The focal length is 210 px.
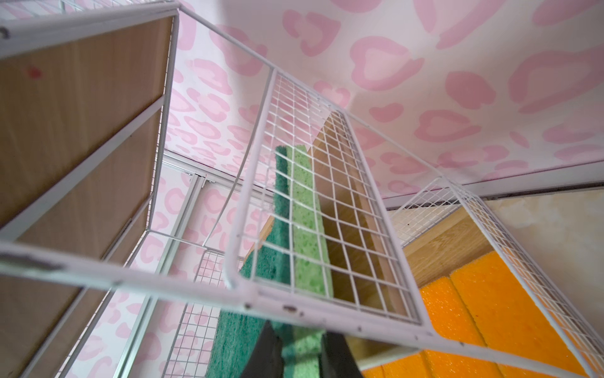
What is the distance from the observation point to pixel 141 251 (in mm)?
577

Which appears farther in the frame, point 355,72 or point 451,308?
point 451,308

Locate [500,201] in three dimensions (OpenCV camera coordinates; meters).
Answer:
(0.263, 0.013, 0.277)

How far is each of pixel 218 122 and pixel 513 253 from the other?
1.500 ft

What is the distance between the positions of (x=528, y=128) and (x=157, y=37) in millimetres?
349

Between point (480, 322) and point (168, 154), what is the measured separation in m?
0.725

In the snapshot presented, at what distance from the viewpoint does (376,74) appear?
8.44 inches

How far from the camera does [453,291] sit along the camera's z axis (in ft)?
0.858

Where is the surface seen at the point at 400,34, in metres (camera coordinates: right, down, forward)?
(0.082, -0.120, 0.174)

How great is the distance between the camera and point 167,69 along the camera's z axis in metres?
0.190

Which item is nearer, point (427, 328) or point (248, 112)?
point (427, 328)

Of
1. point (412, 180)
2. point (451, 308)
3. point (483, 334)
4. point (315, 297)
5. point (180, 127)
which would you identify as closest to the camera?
point (315, 297)

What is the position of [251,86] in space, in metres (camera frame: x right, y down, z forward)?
(-0.066, -0.130, 0.284)

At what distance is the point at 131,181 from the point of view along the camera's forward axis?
208mm

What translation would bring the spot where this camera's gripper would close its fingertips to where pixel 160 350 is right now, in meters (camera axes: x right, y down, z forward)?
(-0.373, 0.352, 0.471)

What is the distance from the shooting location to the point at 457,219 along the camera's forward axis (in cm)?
30.5

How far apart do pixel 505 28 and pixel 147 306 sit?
766 millimetres

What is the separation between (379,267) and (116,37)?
173mm

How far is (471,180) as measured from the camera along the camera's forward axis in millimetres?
324

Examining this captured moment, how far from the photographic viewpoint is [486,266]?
24.1 centimetres

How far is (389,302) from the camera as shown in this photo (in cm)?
8.4

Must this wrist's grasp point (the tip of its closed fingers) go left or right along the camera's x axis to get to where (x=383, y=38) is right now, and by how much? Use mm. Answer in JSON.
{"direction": "right", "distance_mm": 73}

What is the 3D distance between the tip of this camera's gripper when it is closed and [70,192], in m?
0.145

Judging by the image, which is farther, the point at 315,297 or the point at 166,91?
the point at 166,91

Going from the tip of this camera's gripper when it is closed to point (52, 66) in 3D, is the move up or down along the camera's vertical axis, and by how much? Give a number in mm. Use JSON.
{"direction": "up", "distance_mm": 96}

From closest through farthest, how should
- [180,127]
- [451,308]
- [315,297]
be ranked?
[315,297]
[451,308]
[180,127]

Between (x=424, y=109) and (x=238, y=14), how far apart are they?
0.212 meters
